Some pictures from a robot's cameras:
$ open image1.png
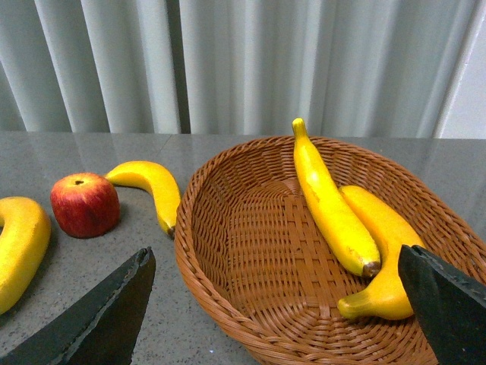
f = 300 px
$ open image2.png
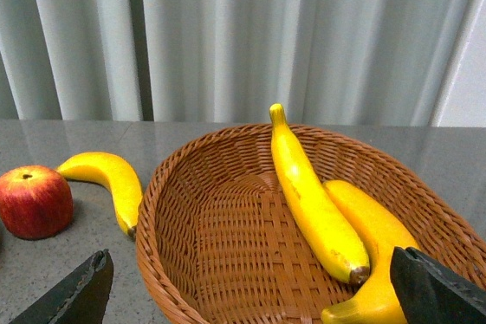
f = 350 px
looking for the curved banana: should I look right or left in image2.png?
right
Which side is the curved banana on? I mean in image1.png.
right
